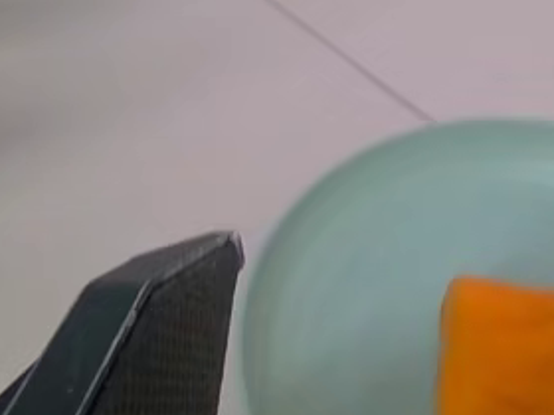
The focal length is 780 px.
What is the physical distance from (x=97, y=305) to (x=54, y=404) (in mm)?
13

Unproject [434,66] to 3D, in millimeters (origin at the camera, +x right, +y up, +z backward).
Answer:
(80, 72, -389)

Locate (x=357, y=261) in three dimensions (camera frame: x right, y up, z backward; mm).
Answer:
(30, -20, -291)

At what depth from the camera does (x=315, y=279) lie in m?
0.28

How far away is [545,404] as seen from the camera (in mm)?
209

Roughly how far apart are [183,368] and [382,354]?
190 mm

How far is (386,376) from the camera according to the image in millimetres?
258

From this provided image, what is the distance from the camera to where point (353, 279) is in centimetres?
28.6

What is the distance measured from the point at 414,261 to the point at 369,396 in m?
0.06

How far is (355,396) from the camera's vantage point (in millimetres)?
251

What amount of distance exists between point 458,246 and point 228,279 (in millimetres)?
213

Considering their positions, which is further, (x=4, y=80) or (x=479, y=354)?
(x=4, y=80)

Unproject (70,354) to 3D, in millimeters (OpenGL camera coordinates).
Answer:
(-18, -13, -71)

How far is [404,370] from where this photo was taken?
0.26 m

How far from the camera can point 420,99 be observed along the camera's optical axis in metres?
0.37

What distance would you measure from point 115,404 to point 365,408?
0.19 m

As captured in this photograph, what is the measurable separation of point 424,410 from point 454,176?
0.11 meters

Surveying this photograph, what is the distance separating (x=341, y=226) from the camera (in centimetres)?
29.9

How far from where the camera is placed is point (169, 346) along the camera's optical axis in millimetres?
79
